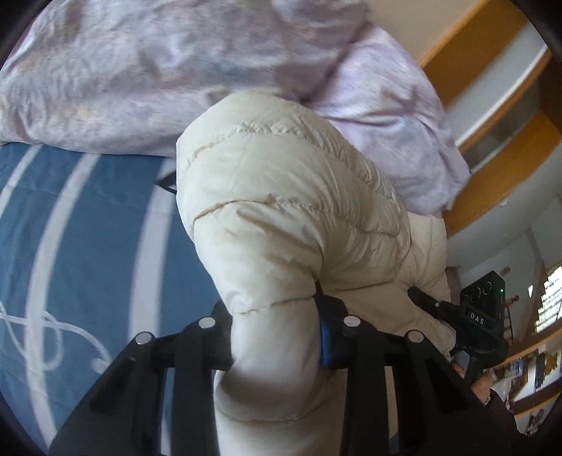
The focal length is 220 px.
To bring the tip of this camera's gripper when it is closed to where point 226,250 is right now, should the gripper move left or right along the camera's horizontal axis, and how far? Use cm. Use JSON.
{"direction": "left", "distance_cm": 2.3}

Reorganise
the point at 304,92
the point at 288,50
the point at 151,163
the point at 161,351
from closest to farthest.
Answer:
the point at 161,351 → the point at 288,50 → the point at 151,163 → the point at 304,92

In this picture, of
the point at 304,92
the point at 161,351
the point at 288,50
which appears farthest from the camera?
the point at 304,92

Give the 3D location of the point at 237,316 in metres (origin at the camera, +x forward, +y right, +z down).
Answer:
(0.082, -0.017, 0.035)

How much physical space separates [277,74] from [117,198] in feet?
0.822

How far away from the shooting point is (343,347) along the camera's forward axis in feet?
0.232

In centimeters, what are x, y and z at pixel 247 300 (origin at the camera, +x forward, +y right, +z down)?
(8.2, -1.3, 2.8)

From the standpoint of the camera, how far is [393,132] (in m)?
0.297

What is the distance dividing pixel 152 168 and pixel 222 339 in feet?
0.867

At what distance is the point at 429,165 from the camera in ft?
1.110

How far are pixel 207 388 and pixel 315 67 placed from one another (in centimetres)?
34.5

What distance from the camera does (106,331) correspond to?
0.136 metres

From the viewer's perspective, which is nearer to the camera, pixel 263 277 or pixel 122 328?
pixel 263 277

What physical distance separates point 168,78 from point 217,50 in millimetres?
69

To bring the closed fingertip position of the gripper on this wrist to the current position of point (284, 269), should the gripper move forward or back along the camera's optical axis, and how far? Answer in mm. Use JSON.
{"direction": "back", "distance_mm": 41}

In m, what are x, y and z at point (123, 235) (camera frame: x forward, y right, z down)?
(0.191, -0.170, 0.006)

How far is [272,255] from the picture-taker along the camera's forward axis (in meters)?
0.090

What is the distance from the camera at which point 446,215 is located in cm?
125.8

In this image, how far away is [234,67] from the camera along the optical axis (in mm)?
202

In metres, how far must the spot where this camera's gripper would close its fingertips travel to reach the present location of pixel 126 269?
0.162

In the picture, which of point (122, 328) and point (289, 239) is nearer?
point (289, 239)

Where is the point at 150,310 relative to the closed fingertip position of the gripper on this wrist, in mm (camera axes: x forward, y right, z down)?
(41, -124, 43)

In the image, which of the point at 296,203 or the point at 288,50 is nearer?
the point at 296,203

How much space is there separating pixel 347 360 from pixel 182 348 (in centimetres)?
6.0

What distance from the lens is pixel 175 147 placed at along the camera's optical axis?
0.253 m

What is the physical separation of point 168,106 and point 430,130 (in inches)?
17.43

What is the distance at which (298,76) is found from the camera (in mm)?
247
